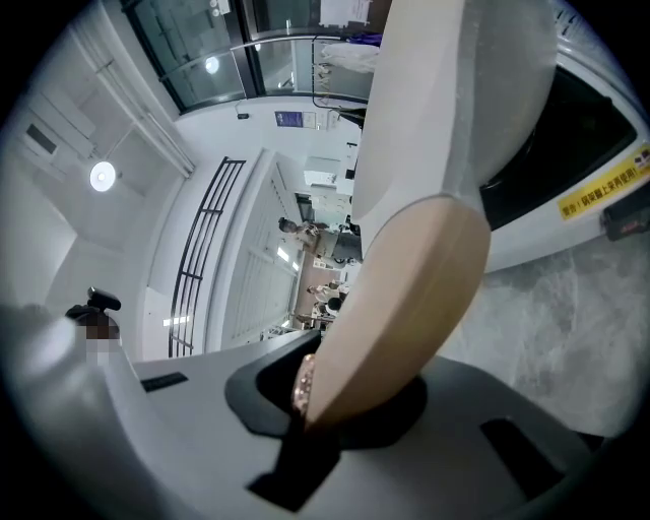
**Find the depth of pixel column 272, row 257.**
That's 3.907 meters.

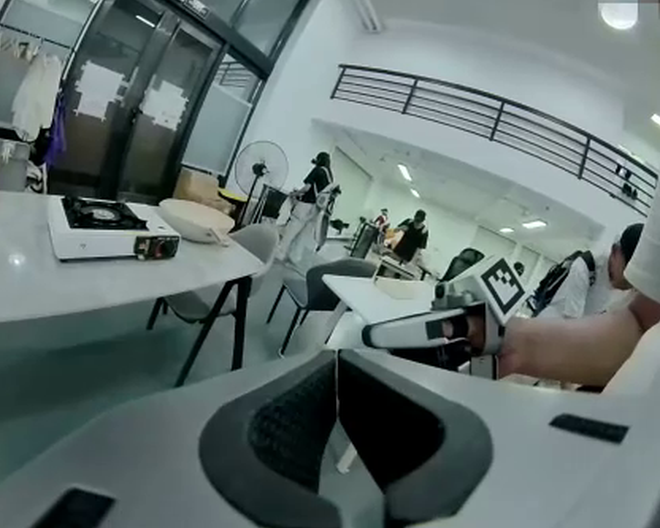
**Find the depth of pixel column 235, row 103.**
That's 3.055 meters.

